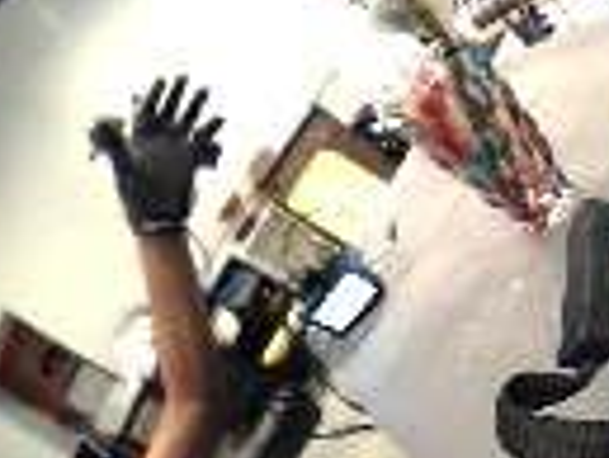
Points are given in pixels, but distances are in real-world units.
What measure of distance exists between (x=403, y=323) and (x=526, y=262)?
208mm

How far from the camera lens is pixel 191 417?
42.9 cm

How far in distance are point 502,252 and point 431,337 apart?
0.142 m

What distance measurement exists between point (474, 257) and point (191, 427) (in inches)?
17.24

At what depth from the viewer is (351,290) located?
622 mm

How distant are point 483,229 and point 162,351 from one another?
46.4cm

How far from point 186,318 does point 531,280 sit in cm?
40.7

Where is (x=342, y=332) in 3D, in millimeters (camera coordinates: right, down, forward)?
(69, 195, 661)

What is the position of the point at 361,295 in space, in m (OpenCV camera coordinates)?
(0.099, 0.116, 0.627)

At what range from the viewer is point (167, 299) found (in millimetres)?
434

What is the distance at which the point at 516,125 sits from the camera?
30.4cm

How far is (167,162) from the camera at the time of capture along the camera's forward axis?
0.422 m

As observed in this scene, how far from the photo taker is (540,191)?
0.337 m

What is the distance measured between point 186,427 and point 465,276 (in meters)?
0.417

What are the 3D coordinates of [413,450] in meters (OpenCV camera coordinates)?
(0.112, 0.238, 0.336)

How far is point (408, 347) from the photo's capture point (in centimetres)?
46.5

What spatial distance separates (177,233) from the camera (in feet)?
1.469

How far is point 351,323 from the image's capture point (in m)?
0.650
